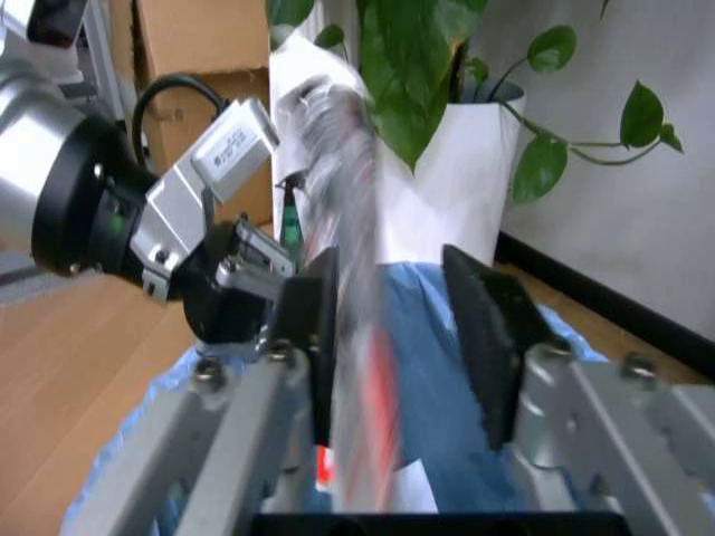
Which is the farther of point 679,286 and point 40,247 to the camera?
point 679,286

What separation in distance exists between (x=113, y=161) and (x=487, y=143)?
2.001 feet

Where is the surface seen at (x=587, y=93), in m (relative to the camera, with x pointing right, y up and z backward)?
(0.572, 0.324, -0.870)

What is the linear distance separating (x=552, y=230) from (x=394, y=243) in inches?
21.22

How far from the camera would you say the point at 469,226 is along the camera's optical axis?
0.724m

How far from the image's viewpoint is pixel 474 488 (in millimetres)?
256

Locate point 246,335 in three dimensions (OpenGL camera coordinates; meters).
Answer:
(-0.060, -0.027, -0.204)

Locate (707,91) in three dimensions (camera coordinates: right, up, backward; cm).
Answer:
(69.7, 26.4, -70.0)

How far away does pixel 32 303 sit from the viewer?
0.967 meters

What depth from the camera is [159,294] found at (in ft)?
0.617

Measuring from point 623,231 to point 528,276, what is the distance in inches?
9.68

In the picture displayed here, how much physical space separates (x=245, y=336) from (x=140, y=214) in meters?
0.071

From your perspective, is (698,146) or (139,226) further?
(698,146)

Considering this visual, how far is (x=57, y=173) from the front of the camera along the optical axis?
0.542ft

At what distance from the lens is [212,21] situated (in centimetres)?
96.4

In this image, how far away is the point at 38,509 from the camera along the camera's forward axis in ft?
1.892

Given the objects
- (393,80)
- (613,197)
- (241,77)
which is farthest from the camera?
(241,77)

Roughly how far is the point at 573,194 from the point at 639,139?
47.4cm

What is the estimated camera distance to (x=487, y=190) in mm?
707

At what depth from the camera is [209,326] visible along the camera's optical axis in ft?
0.603

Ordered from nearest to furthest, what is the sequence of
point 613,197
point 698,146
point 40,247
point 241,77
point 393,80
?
point 40,247 < point 393,80 < point 698,146 < point 613,197 < point 241,77

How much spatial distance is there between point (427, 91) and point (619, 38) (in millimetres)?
613

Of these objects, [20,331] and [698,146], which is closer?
[698,146]
